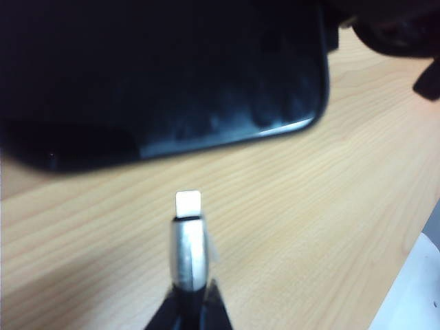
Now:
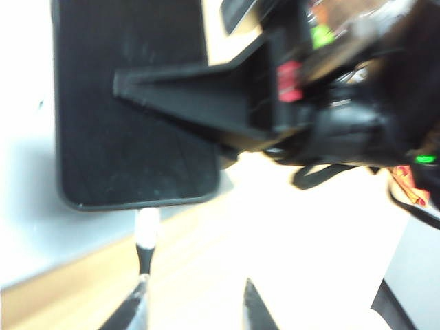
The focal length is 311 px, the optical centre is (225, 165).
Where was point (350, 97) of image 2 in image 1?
out of view
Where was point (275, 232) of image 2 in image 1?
[328, 140]
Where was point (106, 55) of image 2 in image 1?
out of view
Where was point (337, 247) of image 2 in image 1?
[393, 167]
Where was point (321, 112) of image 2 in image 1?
out of view
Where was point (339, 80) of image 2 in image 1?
out of view
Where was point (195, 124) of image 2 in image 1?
out of view
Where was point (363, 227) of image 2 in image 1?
[421, 150]
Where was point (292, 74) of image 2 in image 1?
out of view
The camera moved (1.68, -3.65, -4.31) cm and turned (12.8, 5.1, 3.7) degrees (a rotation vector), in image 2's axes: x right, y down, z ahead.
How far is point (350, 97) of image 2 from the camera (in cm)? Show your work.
Same point in image 1: out of view, so can't triangulate
Depth by eye ≈ 17.7 cm
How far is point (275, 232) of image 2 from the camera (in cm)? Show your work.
Same point in image 1: (328, 140)
Lens distortion: small
Without the rotation = (328, 140) rotated by (-12.8, -5.1, -3.7) degrees = (299, 204)
Parallax in y = 204 - 232 = -28 px
Pixels from centre = 204 - 165 = 39 px
Depth = (focal length · move down - pixels from centre · move ahead) / parallax = (311 · (-3.65) - 39 · (-4.31)) / (-28) = (-1135.15 - (-168.09)) / (-28) = -967.06 / (-28) = 34.5 cm
